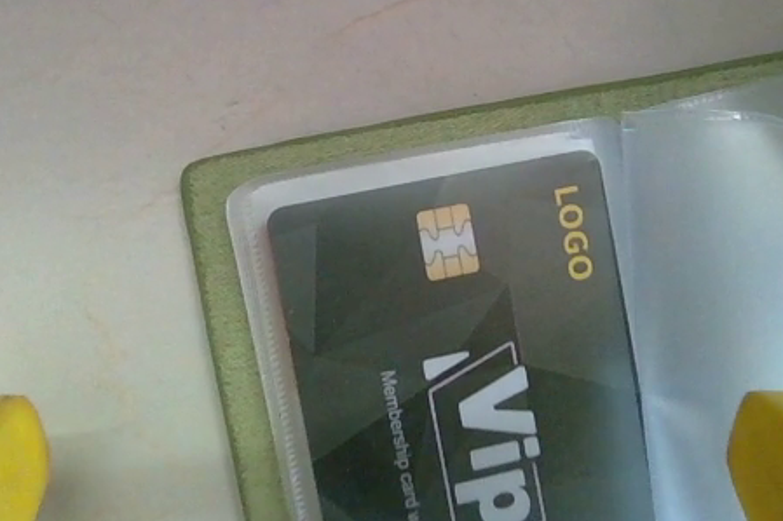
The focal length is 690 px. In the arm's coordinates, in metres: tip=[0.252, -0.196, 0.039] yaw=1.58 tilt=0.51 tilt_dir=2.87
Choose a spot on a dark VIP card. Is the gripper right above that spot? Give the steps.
Dark VIP card: pixel (459, 385)
Going straight down, the gripper lands at: (368, 394)
Error right in the picture ≈ 0.015 m
Error up in the picture ≈ 0.001 m
Picture right, in the arm's axes = (cos(yaw), sin(yaw)) = (cos(1.58), sin(1.58)) = (-0.009, 1.000)
Picture up, in the arm's axes = (-sin(yaw), cos(yaw)) = (-1.000, -0.009)
Move = error right * picture right + error up * picture up = 0.015 * (-0.009, 1.000) + 0.001 * (-1.000, -0.009) = (-0.001, 0.015) m
Target = tip + move = (0.252, -0.196) + (-0.001, 0.015) = (0.251, -0.181) m
Length of the move = sqrt((-0.001)^2 + 0.015^2) = 0.015 m
Lined up (within 0.02 m)? 0.015 < 0.02, so yes
